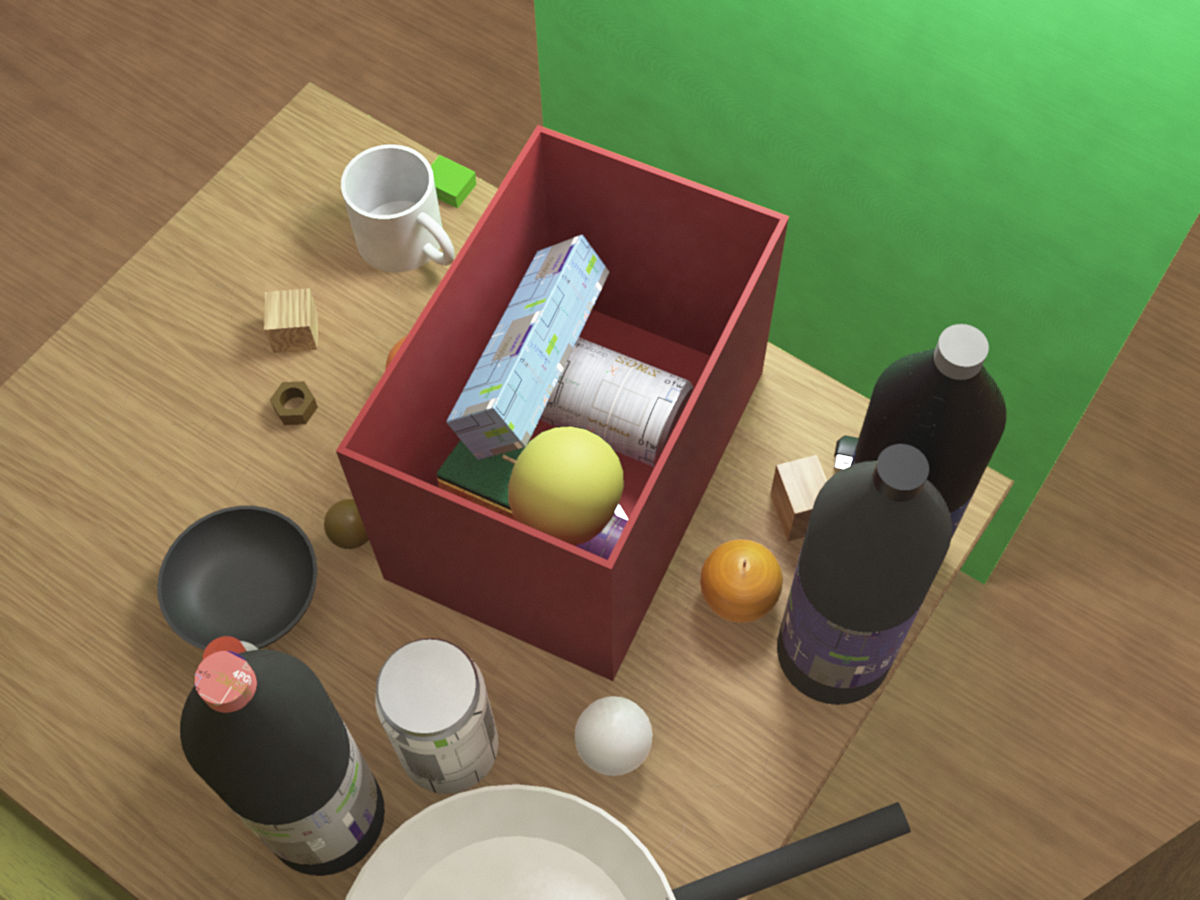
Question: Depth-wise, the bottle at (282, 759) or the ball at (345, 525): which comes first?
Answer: bottle

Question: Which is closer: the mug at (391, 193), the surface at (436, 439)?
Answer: surface at (436, 439)

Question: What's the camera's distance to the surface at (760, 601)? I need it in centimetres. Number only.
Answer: 109.8

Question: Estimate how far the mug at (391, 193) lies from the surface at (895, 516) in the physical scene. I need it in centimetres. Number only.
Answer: 63.3

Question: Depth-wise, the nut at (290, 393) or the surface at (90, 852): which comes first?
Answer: surface at (90, 852)

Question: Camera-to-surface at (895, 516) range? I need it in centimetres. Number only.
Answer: 87.0

